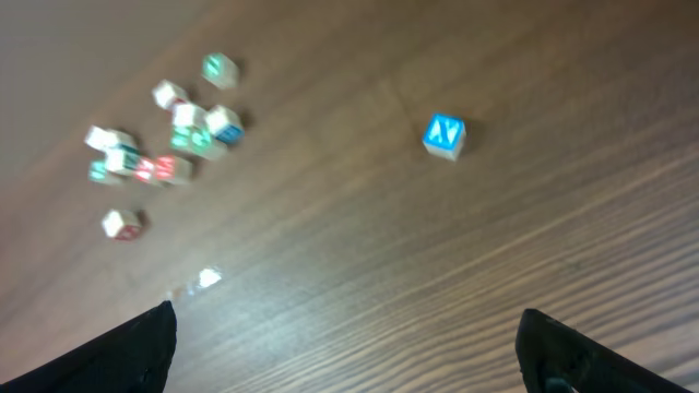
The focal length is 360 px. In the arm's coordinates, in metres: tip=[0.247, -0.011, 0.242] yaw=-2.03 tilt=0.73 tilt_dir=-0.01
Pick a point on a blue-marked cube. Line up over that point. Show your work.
Blue-marked cube: at (445, 135)
Where the gripper would land: (447, 289)
Error right in the image ≈ 0.008 m
Error up in the image ≈ 0.138 m
Image right, in the arm's axes = (cos(yaw), sin(yaw)) = (cos(-2.03), sin(-2.03)) = (-0.443, -0.896)
Image up, in the arm's axes = (-sin(yaw), cos(yaw)) = (0.896, -0.443)
Move = error right · image right + error up · image up = 0.008 · (-0.443, -0.896) + 0.138 · (0.896, -0.443) = (0.120, -0.068) m
New position = tip + move = (0.247, -0.011) + (0.120, -0.068) = (0.367, -0.079) m
Distance to move = √(0.120² + (-0.068)²) = 0.138 m
Lined up before the move (within 0.02 m)? 0.138 ≥ 0.02, so no
